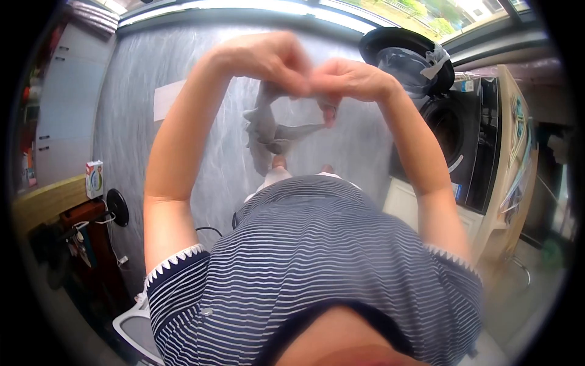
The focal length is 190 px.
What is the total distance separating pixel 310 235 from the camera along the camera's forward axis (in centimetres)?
20.2

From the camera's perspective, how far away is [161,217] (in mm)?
194

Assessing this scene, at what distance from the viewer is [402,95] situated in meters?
0.210

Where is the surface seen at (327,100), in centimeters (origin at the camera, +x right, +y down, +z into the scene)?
(4.0, -9.7, 22.3)

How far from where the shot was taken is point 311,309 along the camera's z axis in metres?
0.128

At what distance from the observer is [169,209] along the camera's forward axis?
20.6 cm

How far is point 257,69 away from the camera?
0.532 feet

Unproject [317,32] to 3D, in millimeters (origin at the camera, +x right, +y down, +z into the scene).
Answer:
(151, -998, 1015)

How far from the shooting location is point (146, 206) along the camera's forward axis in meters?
0.189

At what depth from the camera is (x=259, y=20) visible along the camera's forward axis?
954 mm

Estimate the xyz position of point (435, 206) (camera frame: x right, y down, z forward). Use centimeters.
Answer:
(20.3, 4.3, 21.6)

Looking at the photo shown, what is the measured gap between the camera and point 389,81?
0.662 ft
